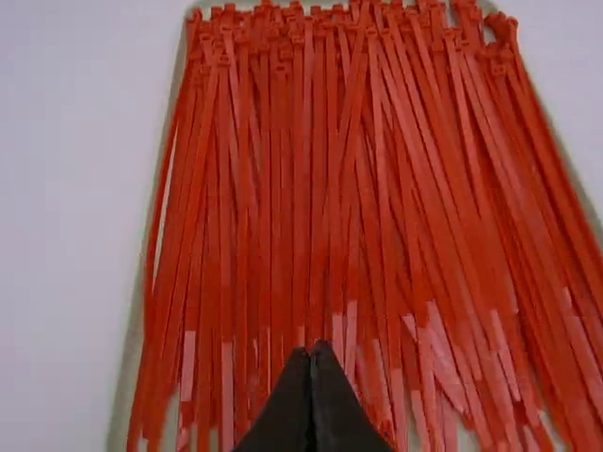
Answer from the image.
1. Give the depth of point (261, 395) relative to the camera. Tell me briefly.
From the viewpoint of this photo, point (261, 395) is 17.1 centimetres away.
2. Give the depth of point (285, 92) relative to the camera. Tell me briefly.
From the viewpoint of this photo, point (285, 92) is 25.1 centimetres away.
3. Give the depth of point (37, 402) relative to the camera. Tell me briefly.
From the viewpoint of this photo, point (37, 402) is 17.1 centimetres away.
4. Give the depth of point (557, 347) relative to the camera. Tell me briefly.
From the viewpoint of this photo, point (557, 347) is 18.2 centimetres away.
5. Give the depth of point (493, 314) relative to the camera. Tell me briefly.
From the viewpoint of this photo, point (493, 314) is 18.7 centimetres away.
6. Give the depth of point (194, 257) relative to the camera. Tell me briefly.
From the viewpoint of this photo, point (194, 257) is 20.0 centimetres away.
